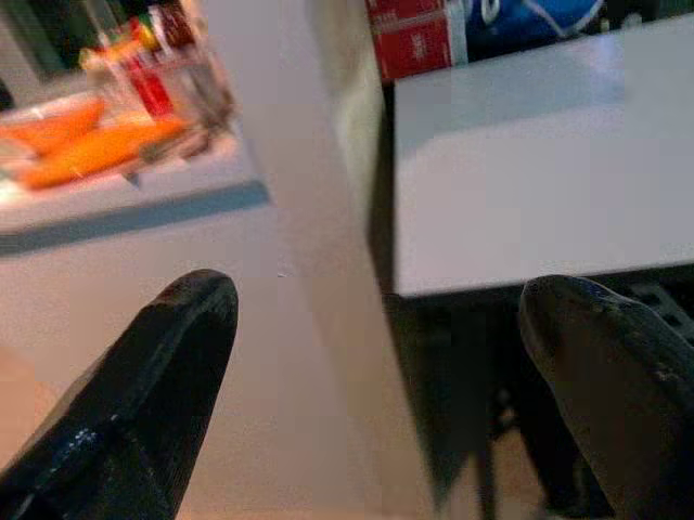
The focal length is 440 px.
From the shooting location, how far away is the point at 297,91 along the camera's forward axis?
402 mm

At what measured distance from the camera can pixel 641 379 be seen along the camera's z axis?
65mm

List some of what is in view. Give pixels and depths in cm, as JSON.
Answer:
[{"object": "red box", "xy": [411, 38], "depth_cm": 86.5}]

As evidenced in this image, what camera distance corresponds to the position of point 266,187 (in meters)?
0.470

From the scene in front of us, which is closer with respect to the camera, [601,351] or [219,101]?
[601,351]

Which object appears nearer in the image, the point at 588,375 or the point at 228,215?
the point at 588,375

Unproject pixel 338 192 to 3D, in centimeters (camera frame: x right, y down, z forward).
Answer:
(-1.0, -6.7, 46.0)

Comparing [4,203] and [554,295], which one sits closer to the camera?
[554,295]

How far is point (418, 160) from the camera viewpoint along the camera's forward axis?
1.678ft

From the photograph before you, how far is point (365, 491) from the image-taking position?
2.807ft

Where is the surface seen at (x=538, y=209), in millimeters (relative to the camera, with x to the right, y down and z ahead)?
(159, -40, 369)

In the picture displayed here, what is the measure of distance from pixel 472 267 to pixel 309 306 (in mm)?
283

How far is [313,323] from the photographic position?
0.587m

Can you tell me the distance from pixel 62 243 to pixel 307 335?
337 millimetres

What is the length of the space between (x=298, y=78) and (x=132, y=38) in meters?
0.663

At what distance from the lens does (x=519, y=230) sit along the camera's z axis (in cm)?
35.3

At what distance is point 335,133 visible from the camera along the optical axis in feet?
1.399
